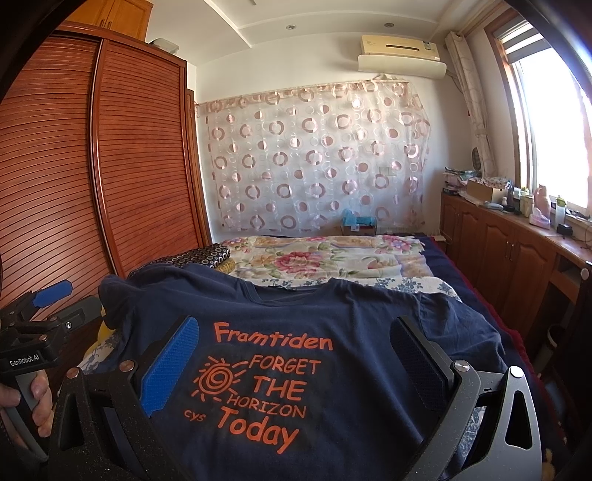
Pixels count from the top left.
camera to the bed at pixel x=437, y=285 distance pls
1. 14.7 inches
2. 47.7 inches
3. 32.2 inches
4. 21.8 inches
1
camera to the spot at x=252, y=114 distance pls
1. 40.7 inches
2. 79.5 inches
2
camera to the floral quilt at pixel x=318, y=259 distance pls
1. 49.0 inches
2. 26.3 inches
1
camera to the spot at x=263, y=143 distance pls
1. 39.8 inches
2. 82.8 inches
2
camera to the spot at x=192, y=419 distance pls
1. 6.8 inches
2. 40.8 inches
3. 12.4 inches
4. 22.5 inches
1
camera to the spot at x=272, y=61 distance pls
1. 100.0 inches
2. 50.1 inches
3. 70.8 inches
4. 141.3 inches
3
